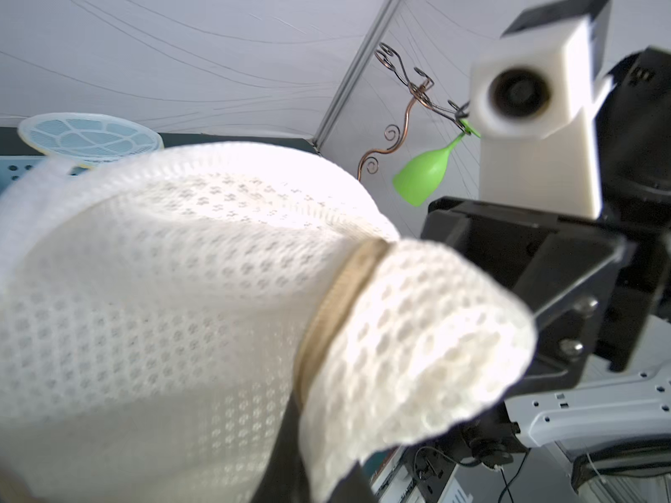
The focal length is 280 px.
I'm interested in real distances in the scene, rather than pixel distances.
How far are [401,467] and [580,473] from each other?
0.443m

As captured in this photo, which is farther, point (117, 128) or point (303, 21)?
point (303, 21)

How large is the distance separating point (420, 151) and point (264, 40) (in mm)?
438

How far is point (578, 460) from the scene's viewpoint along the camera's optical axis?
635 millimetres

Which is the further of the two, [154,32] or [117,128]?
[154,32]

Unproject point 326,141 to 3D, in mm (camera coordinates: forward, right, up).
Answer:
(930, -36, 343)

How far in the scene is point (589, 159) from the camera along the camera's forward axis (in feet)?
0.353

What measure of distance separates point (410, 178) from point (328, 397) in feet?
1.873

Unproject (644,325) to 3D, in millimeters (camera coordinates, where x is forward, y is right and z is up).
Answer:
(118, 117, -26)

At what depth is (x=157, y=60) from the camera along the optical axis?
497mm

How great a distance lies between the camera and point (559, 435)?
15.68 inches

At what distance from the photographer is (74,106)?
469 millimetres

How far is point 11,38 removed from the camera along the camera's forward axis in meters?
0.361

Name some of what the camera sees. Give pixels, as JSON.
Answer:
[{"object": "laundry bag", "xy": [160, 279]}]

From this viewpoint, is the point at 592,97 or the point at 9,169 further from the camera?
the point at 9,169

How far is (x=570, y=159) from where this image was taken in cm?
10.9

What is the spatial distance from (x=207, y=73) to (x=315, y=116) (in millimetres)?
365

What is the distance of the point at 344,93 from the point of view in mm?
833
